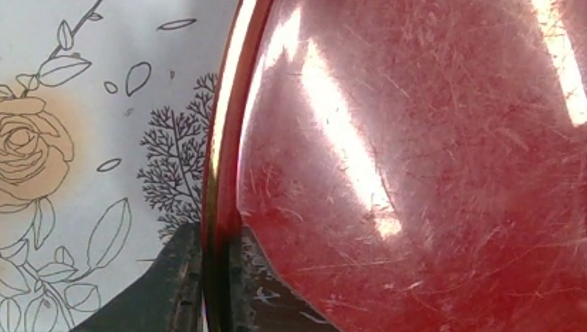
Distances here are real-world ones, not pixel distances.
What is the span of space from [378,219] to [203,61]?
5.8 cm

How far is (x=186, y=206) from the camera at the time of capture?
151 millimetres

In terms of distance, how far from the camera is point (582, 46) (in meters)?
0.154

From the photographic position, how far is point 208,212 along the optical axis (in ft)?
0.418

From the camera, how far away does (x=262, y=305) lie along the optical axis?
92 millimetres

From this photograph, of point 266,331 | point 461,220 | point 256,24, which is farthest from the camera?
point 461,220

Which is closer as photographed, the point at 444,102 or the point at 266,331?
the point at 266,331

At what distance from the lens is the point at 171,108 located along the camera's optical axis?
14.2cm

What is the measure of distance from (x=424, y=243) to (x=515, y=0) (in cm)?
6.2

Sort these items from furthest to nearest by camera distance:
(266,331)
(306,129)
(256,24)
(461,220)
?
1. (461,220)
2. (306,129)
3. (256,24)
4. (266,331)

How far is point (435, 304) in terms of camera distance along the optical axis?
16.8 centimetres

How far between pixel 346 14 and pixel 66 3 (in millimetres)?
62

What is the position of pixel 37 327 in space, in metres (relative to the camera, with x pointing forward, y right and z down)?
(0.152, -0.067, 0.042)

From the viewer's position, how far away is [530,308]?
177 millimetres

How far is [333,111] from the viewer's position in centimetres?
14.3

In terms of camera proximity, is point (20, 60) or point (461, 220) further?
point (461, 220)

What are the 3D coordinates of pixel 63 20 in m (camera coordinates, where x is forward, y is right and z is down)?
(0.130, -0.051, -0.032)

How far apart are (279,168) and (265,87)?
0.019m

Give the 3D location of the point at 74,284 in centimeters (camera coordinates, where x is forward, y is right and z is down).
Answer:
(15.1, -5.6, 3.0)

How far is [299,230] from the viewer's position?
148 mm

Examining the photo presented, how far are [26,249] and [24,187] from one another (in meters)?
0.016

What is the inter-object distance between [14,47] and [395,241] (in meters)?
0.102

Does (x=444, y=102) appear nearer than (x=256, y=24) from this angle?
No
